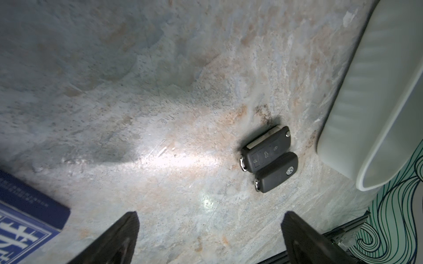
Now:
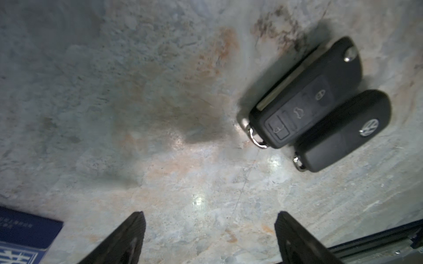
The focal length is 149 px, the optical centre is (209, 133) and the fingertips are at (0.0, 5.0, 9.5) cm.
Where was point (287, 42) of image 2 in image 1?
[264, 119]
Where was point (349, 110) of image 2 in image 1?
[283, 159]
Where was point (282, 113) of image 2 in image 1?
[259, 152]
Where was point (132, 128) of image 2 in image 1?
[177, 139]
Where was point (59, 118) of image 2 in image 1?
[137, 120]
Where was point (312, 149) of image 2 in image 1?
[266, 177]
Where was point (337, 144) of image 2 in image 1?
[277, 176]
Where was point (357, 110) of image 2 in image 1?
[286, 160]
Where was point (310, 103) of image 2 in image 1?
[271, 151]
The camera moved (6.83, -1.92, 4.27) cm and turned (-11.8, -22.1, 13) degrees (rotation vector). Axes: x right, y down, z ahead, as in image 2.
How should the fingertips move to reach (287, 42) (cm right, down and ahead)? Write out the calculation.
In image 1: (264, 119)
Lens distortion: small
With the camera's turn undone = (264, 119) rotated by (11.8, 22.1, -13) degrees = (340, 54)
Shift in x = 340 - 287 = 53 px
Pixels from centre = 340 - 209 = 131 px
Depth = (focal length × move right - pixels from centre × move ahead) / shift = (149 × 6.83 - 131 × 4.27) / 53 = (1017.67 - 559.37) / 53 = 458.3 / 53 = 8.6 cm
Right of the camera ≈ 4.5 cm
Down from the camera ≈ -4.9 cm
Offset = (right, down, depth) - fingertips = (4.5, -4.9, 8.6) - (0.0, 5.0, 9.5) = (4.5, -9.9, -0.9) cm
If I closed now, would that point be between the fingertips? no
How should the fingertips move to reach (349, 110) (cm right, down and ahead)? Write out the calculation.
In image 1: (283, 159)
Lens distortion: small
With the camera's turn undone = (283, 159) rotated by (11.8, 22.1, -13) degrees = (379, 100)
Shift in x = 379 - 349 = 30 px
Pixels from centre = 379 - 209 = 170 px
Depth = (focal length × move right - pixels from centre × move ahead) / shift = (149 × 6.83 - 170 × 4.27) / 30 = (1017.67 - 725.9) / 30 = 291.77 / 30 = 9.7 cm
Right of the camera = (x - centre x) × depth / focal length = (349 - 209) × 9.7 / 149 = 9.1 cm
Down from the camera = (y - centre y) × depth / focal length = (110 - 133) × 9.7 / 149 = -1.5 cm
Offset = (right, down, depth) - fingertips = (9.1, -1.5, 9.7) - (0.0, 5.0, 9.5) = (9.1, -6.5, 0.2) cm
If I closed now, would that point be between the fingertips? no
